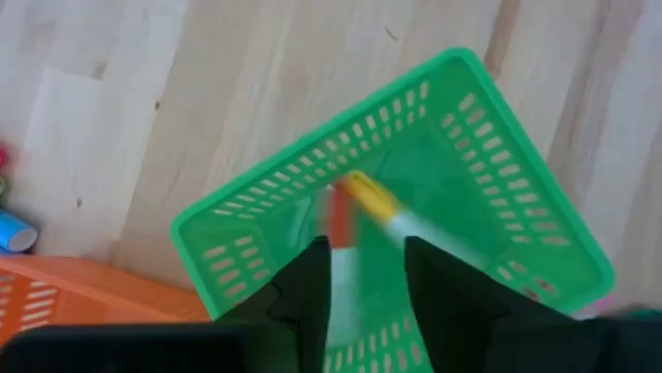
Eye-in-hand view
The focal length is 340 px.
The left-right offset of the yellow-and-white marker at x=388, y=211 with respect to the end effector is 19 mm right.
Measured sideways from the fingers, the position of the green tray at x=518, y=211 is 78 mm right.
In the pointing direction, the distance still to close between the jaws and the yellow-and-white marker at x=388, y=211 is 67 mm.
